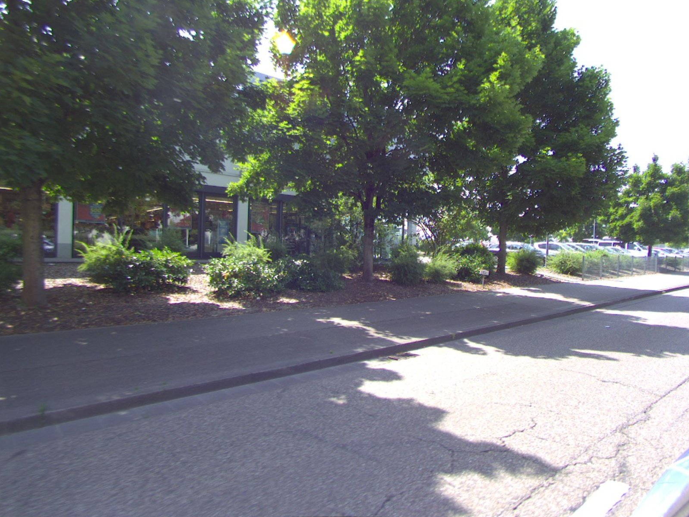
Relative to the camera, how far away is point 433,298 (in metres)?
11.4

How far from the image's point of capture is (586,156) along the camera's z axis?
15026 millimetres

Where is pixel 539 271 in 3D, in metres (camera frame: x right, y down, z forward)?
(9.04, 0.60, 19.97)

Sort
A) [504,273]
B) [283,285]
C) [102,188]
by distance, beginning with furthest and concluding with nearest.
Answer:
[504,273] > [283,285] > [102,188]

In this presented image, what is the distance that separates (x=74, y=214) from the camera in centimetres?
1448

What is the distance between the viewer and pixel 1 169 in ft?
14.4

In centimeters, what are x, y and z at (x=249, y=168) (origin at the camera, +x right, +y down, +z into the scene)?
(-258, -236, 1162)

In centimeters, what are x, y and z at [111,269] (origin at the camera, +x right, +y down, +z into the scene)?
(-518, 23, 946)

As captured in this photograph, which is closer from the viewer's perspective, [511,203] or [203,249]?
[511,203]

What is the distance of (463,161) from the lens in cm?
1054

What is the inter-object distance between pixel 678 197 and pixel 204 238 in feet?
102

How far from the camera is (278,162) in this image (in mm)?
9957

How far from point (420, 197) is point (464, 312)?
318 centimetres

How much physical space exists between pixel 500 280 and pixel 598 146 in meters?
5.43

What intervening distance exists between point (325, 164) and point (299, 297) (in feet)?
13.6

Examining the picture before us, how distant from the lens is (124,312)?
7.48 meters

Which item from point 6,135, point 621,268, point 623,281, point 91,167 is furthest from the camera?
point 621,268

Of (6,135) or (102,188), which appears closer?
(6,135)

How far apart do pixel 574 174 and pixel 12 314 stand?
15803 mm

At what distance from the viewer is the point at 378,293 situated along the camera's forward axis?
11498mm

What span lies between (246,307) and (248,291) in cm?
127

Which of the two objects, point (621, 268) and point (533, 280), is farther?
point (621, 268)

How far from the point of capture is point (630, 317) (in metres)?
10.2
